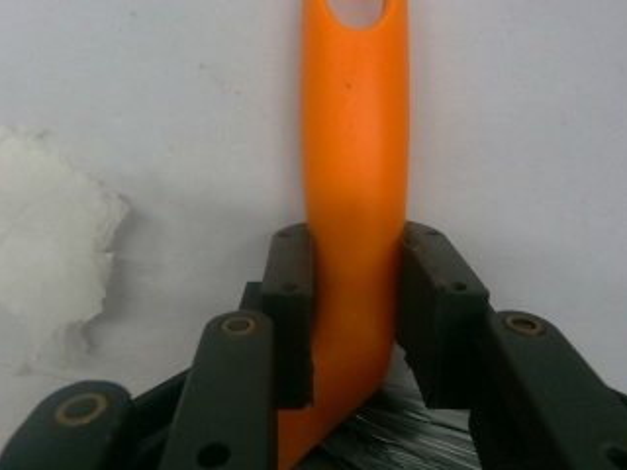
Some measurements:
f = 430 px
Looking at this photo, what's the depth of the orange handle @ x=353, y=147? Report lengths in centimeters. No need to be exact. The depth is 8 cm.
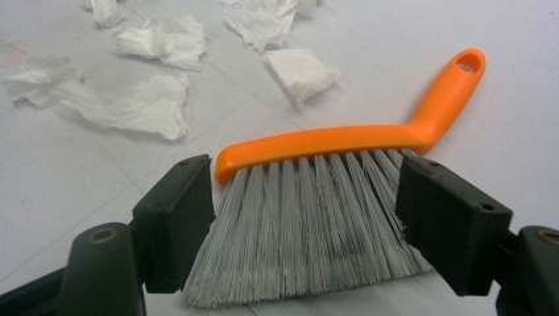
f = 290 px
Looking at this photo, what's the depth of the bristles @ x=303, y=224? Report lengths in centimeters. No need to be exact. The depth is 13 cm.
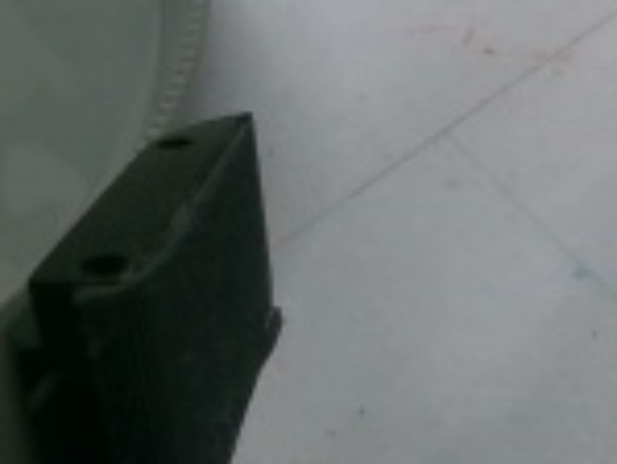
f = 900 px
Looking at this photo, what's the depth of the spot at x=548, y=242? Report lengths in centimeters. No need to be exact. The depth is 16 cm.
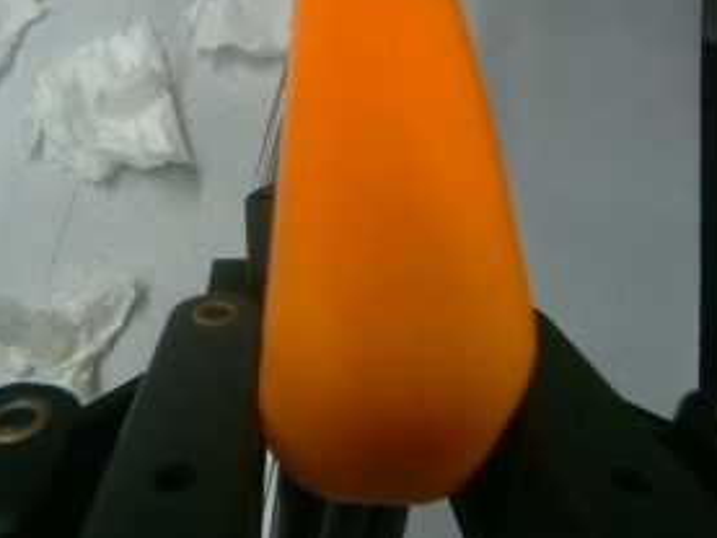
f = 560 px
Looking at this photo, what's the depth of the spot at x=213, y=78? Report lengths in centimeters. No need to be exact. The depth is 19 cm.
